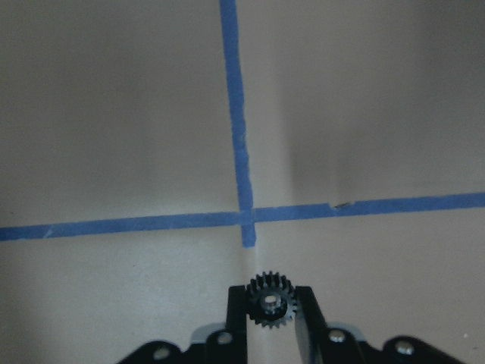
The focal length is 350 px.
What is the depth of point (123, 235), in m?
0.24
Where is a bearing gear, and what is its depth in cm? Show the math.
Location: (271, 307)
Edge pixels: (268, 274), (274, 326)
Size in the image = √((274 − 268)² + (326 − 274)²) = 52 px
Real size ≈ 2.1 cm
Distance = focal length × real size ÷ size in the image = 350 × 2.1 ÷ 52 = 14.1 cm
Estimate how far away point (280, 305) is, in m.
0.15
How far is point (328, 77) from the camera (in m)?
0.21
